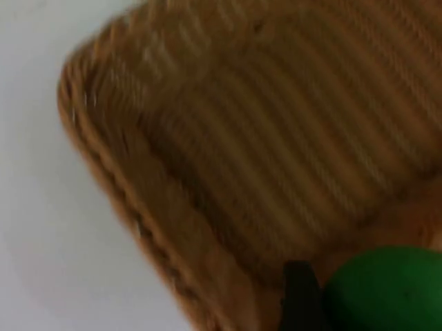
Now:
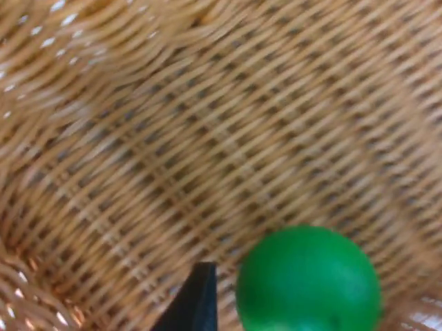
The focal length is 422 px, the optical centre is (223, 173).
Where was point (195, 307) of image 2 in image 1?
on the gripper
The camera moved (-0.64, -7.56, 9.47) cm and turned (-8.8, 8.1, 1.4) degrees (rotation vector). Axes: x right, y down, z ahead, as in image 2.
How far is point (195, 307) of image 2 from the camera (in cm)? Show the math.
In image 1: it moves with the camera, so can't triangulate
Estimated depth ≈ 9.1 cm
